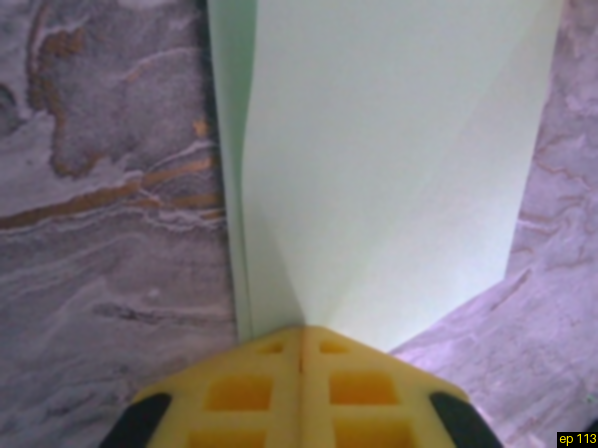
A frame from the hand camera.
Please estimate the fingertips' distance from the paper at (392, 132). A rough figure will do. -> About 5 cm.
